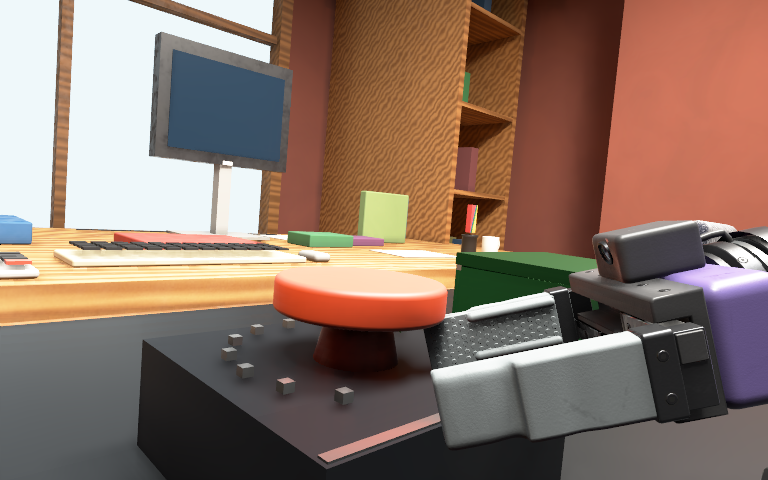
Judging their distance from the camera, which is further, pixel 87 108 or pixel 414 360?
pixel 87 108

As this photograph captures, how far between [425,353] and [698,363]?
0.169 m

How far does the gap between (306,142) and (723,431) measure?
3416mm

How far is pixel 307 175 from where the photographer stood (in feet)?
11.938

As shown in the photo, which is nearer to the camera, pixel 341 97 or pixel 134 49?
pixel 134 49

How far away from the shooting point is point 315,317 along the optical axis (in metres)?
0.249

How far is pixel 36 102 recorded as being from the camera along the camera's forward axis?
8.267 feet

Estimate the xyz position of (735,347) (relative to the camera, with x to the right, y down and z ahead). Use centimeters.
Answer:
(12.9, 3.9, 18.5)

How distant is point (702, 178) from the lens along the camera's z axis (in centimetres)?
224.3

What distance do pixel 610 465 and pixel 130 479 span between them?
0.289m

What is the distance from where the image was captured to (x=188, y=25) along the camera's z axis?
2992 mm

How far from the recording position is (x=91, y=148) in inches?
106.61

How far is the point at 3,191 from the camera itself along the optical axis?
2465mm

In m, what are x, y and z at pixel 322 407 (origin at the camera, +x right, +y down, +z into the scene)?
(-0.027, 0.074, 0.221)

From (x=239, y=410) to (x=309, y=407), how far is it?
0.097 ft

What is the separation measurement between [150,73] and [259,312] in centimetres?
269.6

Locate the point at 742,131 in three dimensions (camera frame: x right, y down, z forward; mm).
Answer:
(1525, -461, 2139)

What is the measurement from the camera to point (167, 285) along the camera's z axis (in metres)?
0.983

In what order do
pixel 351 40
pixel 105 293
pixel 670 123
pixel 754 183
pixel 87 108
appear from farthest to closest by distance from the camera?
pixel 351 40 → pixel 87 108 → pixel 670 123 → pixel 754 183 → pixel 105 293

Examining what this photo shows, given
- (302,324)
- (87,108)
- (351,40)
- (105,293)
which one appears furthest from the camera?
(351,40)

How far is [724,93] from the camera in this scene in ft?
7.180

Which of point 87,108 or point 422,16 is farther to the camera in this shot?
point 422,16

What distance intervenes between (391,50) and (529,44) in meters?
0.908
